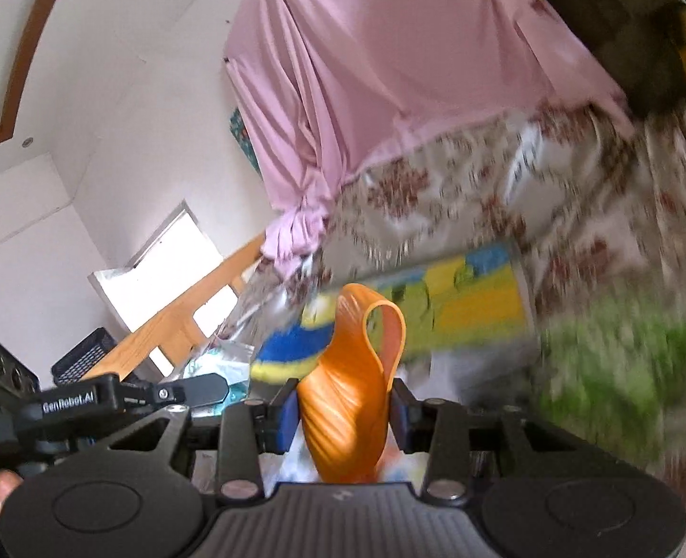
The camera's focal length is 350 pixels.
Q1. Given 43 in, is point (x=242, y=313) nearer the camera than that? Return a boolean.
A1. true

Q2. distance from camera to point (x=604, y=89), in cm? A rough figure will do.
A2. Somewhere near 45 cm.

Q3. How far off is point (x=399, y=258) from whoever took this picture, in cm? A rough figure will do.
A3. 60 cm or so.

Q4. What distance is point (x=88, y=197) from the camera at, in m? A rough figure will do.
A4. It's 1.95 m away.

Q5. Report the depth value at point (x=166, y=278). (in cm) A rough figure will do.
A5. About 199 cm from the camera.

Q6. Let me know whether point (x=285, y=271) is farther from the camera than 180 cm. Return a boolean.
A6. false

